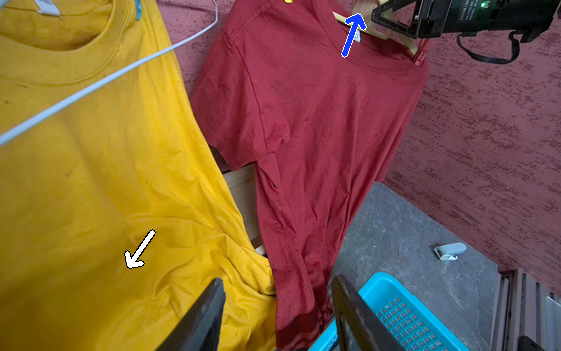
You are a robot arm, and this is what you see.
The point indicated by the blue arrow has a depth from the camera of 36.3 cm.
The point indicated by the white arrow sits 26.7 cm from the camera.
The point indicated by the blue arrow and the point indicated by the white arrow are 53.1 cm apart.
